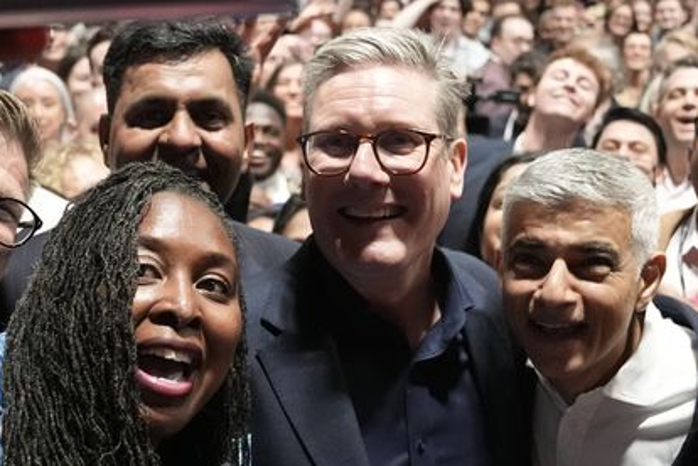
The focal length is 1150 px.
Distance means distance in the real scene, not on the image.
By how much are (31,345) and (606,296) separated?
1.01 metres

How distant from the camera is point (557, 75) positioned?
448cm

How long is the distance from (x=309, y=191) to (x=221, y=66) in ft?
1.61

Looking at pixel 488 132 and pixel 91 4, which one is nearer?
pixel 91 4

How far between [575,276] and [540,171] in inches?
7.5

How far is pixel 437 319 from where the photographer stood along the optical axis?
2142 millimetres

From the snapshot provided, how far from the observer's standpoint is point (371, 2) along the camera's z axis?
33.8ft

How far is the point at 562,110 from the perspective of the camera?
4414 millimetres

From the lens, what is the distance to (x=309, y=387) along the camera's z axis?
1945 millimetres

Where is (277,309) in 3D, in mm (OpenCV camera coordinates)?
(-125, 135, 2023)

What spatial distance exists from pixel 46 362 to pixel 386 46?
3.31ft

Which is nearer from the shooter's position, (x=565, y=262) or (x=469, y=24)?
(x=565, y=262)

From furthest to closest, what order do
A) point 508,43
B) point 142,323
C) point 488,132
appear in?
point 508,43 → point 488,132 → point 142,323

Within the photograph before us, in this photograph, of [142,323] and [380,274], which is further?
[380,274]

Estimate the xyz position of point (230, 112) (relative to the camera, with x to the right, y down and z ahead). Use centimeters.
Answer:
(-25, -25, 246)

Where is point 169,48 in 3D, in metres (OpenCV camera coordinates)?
(-0.37, -0.38, 2.41)

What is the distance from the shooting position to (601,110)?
5.19 metres

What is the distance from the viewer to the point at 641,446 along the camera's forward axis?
1995 mm

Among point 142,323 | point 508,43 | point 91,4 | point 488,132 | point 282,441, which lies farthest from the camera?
point 508,43

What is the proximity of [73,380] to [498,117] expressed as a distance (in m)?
5.50

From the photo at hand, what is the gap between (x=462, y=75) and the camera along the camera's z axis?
7.76 ft

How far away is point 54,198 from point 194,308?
172cm

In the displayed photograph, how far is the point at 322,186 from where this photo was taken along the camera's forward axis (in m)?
2.07
